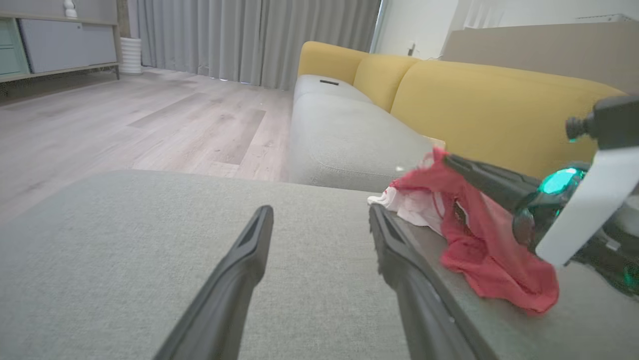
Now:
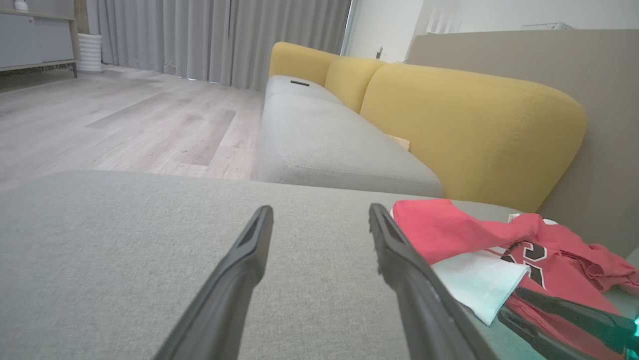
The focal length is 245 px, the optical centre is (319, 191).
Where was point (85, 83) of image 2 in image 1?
[126, 85]
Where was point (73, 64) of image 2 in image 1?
[115, 66]
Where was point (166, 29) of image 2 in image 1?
[201, 32]
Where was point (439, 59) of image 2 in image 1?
[477, 55]
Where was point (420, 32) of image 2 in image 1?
[456, 27]
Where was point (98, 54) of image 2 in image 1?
[138, 56]
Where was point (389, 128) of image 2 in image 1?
[422, 128]
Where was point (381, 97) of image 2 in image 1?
[414, 95]
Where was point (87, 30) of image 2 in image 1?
[128, 34]
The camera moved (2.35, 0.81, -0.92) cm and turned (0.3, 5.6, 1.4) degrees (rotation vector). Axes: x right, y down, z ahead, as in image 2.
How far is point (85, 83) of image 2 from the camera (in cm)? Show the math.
Same point in image 1: (126, 85)
Lens distortion: too large to triangulate
Depth ~ 202.3 cm
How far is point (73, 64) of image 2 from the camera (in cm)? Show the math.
Same point in image 1: (115, 66)
Lens distortion: too large to triangulate
Depth ~ 207.8 cm
